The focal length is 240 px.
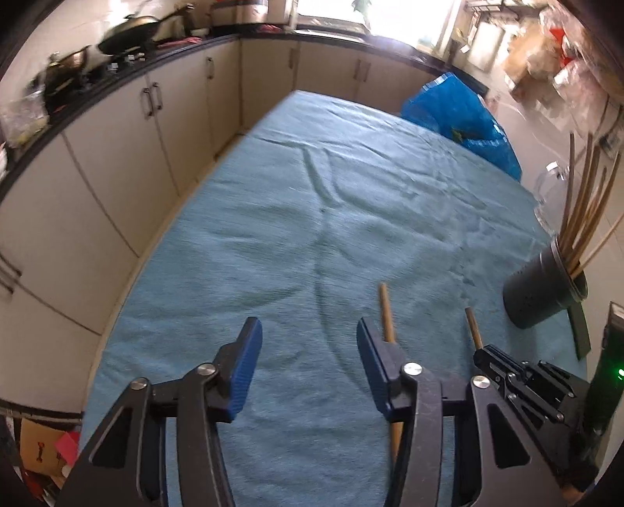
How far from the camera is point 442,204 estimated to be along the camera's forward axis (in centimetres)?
28.6

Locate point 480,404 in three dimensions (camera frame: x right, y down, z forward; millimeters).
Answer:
(53, 44, 50)

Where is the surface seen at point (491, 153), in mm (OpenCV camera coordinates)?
(459, -272, 432)

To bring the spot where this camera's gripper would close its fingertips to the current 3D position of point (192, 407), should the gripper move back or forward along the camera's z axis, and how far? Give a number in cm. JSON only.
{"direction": "back", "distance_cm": 7.2}

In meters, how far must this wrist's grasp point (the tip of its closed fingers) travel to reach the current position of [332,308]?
0.062

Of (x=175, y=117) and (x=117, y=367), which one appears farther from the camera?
(x=175, y=117)

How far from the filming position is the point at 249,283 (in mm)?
190

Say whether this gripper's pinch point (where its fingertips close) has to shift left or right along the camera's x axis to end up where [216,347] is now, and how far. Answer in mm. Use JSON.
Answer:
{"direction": "left", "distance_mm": 68}

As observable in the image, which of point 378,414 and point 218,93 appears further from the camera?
point 218,93

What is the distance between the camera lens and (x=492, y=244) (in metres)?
0.265

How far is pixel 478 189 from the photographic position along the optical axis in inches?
13.05

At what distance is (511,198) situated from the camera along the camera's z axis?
35.3cm

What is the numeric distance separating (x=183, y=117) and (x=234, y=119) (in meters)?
0.573

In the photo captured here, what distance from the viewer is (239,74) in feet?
3.593

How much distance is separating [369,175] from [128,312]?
306 mm

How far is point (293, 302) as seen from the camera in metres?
0.188

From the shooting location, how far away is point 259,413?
13.9cm

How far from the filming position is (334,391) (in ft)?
0.512

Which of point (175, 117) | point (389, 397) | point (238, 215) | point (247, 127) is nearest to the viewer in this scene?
point (389, 397)

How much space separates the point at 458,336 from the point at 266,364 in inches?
6.95

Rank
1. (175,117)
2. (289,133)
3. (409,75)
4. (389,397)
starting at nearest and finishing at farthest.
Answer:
(389,397), (289,133), (175,117), (409,75)

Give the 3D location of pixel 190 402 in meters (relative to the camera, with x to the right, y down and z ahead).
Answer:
(-0.038, 0.046, 0.060)

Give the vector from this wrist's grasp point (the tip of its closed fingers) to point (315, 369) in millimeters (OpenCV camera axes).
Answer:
(5, 45, 33)

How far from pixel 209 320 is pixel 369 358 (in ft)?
0.423

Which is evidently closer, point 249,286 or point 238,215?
point 249,286

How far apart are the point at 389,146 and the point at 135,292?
0.392 m

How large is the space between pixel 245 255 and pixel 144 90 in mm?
886
